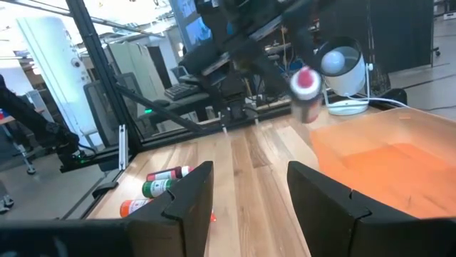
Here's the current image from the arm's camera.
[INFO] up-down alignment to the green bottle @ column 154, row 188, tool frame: Down by 214 millimeters.
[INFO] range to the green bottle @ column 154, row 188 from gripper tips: 398 millimeters.
